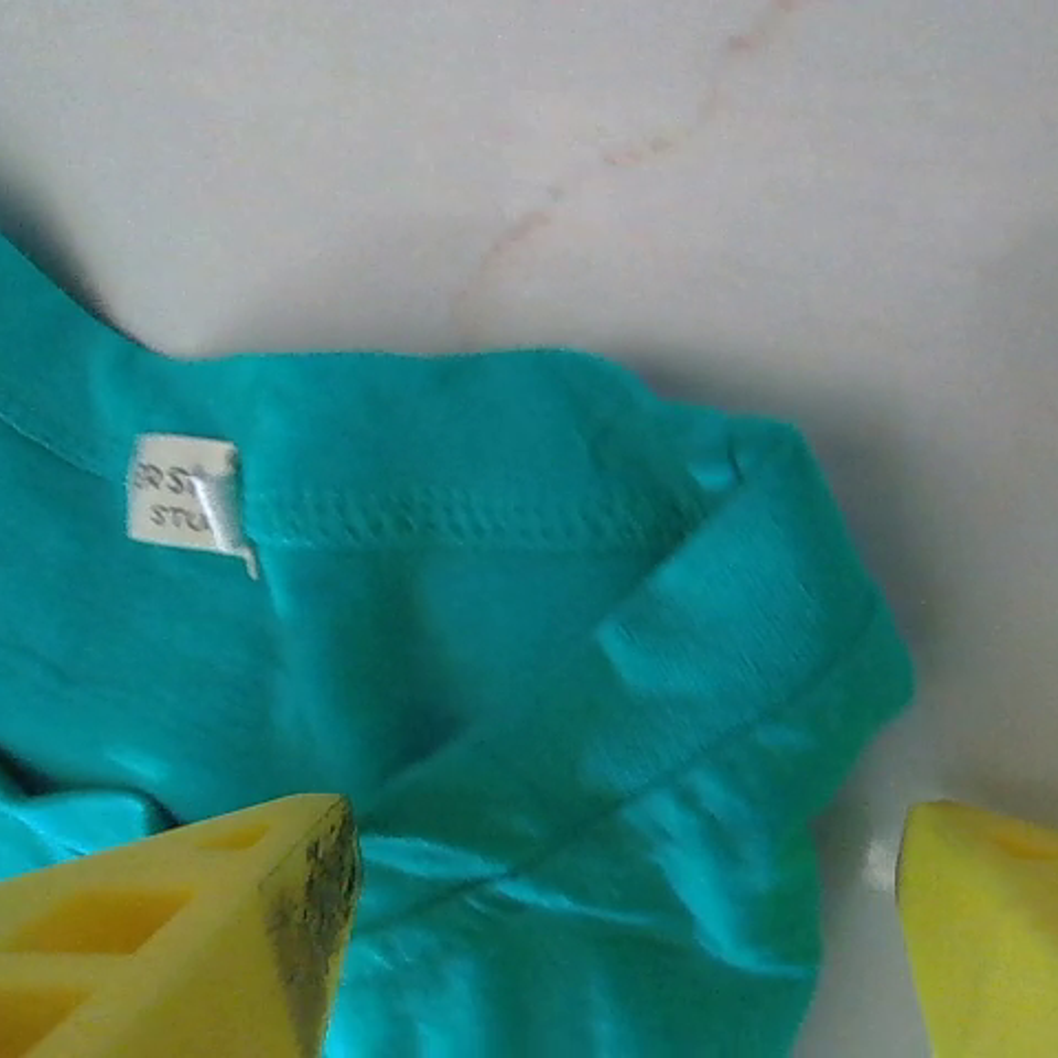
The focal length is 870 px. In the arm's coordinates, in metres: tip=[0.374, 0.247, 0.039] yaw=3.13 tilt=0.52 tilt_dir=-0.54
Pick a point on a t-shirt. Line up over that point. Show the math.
T-shirt: pixel (578, 662)
Going straight down, the gripper lands at: (629, 838)
Offset right in the image ~ -0.007 m
Offset up in the image ~ 0.019 m
Image right, in the arm's axes = (cos(yaw), sin(yaw)) = (cos(3.13), sin(3.13)) = (-1.000, 0.012)
Image up, in the arm's axes = (-sin(yaw), cos(yaw)) = (-0.012, -1.000)
Move = offset right * image right + offset up * image up = -0.007 * (-1.000, 0.012) + 0.019 * (-0.012, -1.000) = (0.007, -0.019) m
Goal = tip + move = (0.374, 0.247) + (0.007, -0.019) = (0.381, 0.228) m
Length of the move = sqrt(0.007**2 + (-0.019)**2) = 0.02025 m
Already lined up (within 0.02 m)? 0.02025 >= 0.02, so no
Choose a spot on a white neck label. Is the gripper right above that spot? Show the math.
White neck label: pixel (181, 490)
Going straight down, the gripper lands at: (629, 838)
Offset right in the image ~ -0.074 m
Offset up in the image ~ 0.032 m
Image right, in the arm's axes = (cos(yaw), sin(yaw)) = (cos(3.13), sin(3.13)) = (-1.000, 0.012)
Image up, in the arm's axes = (-sin(yaw), cos(yaw)) = (-0.012, -1.000)
Move = offset right * image right + offset up * image up = -0.074 * (-1.000, 0.012) + 0.032 * (-0.012, -1.000) = (0.074, -0.033) m
Goal = tip + move = (0.374, 0.247) + (0.074, -0.033) = (0.448, 0.214) m
Length of the move = sqrt(0.074**2 + (-0.033)**2) = 0.081 m
Lined up (within 0.02 m)? 0.081 >= 0.02, so no
